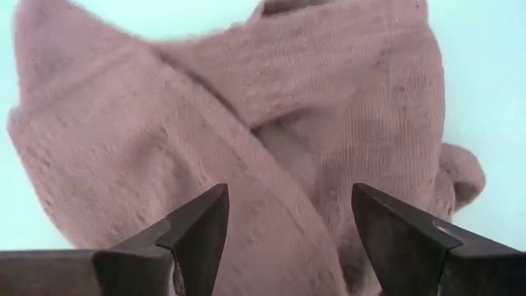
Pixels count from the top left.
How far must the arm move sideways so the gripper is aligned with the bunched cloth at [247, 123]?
Left: 2.0 cm.
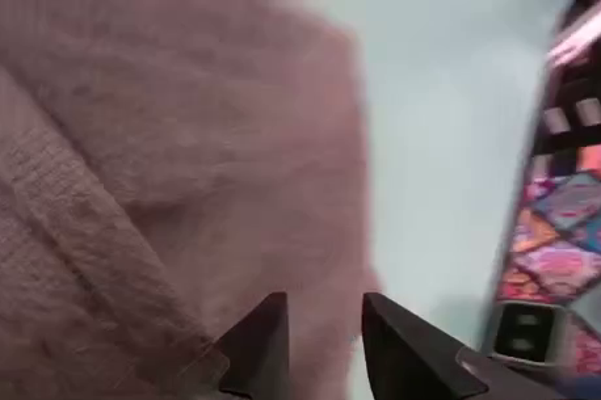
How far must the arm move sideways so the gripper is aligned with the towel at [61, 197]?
Left: 6.8 cm.
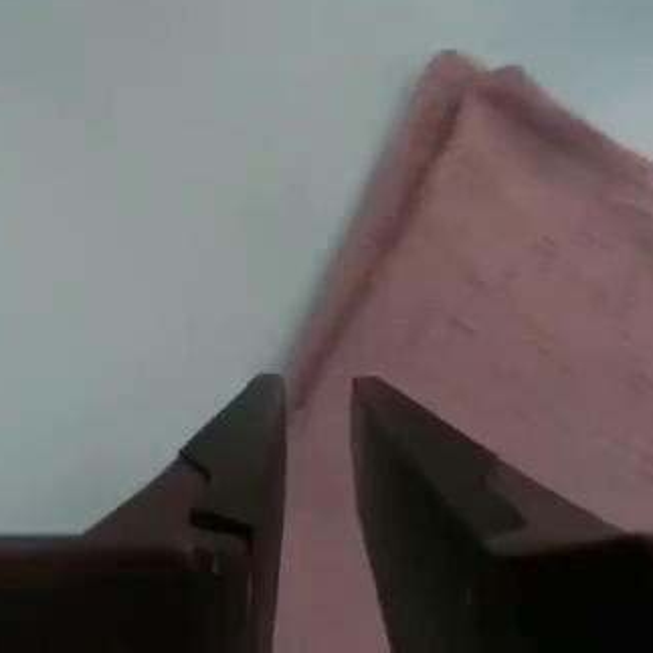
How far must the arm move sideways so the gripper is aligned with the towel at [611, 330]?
Right: 11.2 cm.
